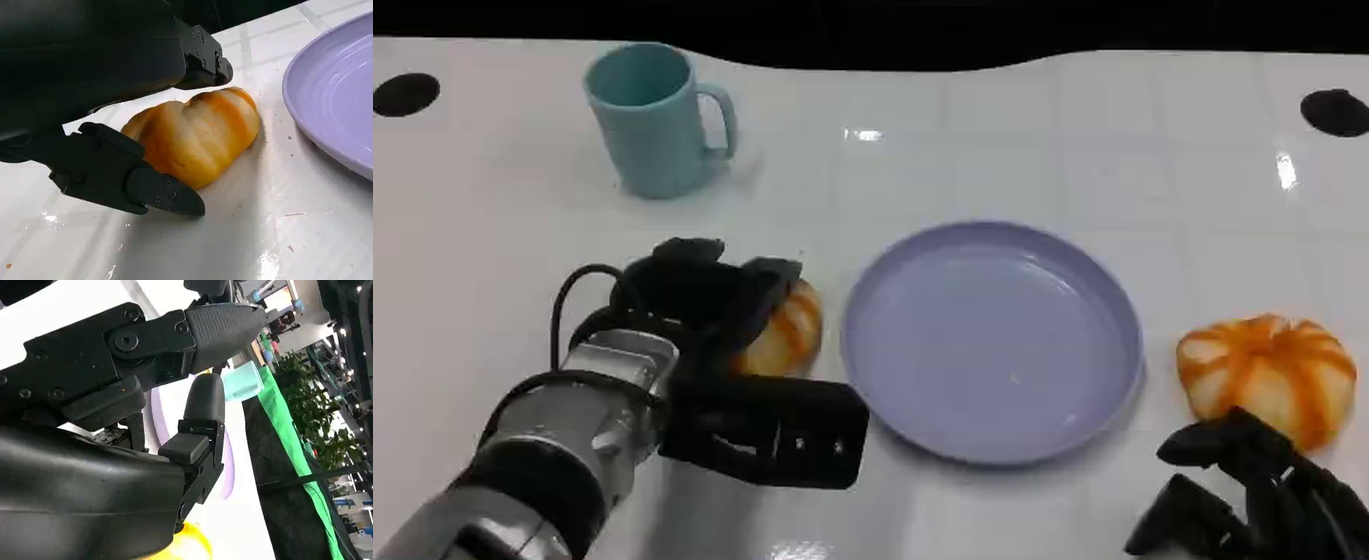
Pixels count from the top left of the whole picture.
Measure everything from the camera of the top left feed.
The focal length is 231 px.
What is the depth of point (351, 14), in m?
0.263
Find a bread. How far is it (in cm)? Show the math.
Location: (195, 135)
Endpoints: (171, 101), (232, 162)
Size in pixels = sqrt((232 - 171)^2 + (162 - 101)^2) = 86 px
True size: about 5.4 cm
Depth = focal length * true size / size in pixels = 231 * 5.4 / 86 = 14.5 cm
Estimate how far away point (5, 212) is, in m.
0.214
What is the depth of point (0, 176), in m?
0.281
